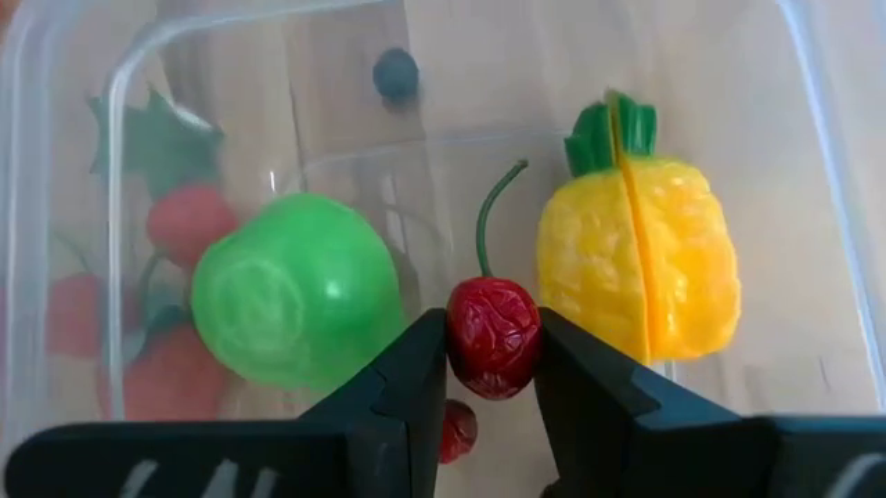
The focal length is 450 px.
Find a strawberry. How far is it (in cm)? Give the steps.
Pixel: (191, 219)
Opposite edges: (161, 249), (218, 193)
Size in the image = sqrt((218 - 161)^2 + (249 - 193)^2) = 80 px
Actual size: about 2.7 cm
Depth = focal length * actual size / size in the image = 450 * 2.7 / 80 = 15.2 cm
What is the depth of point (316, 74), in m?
0.156
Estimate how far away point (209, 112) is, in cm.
15.6
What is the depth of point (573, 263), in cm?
10.7
